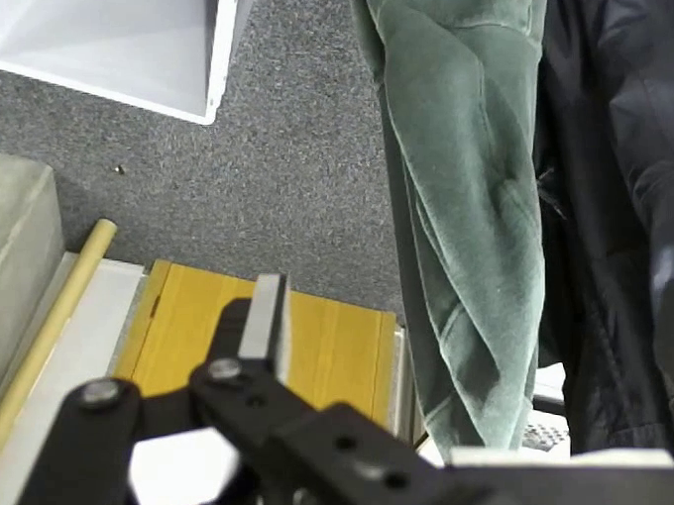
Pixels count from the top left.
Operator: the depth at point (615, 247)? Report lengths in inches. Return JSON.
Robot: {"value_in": 20.2}
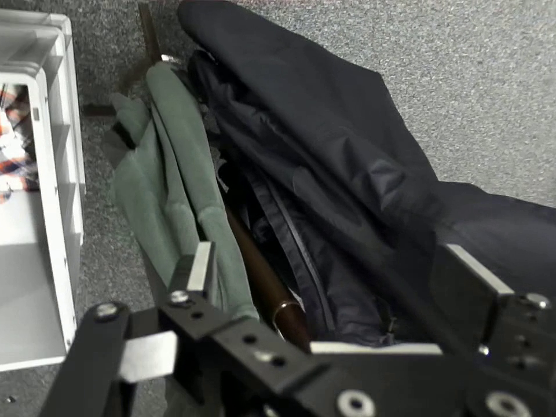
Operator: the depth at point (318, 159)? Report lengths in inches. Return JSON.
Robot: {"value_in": 20.2}
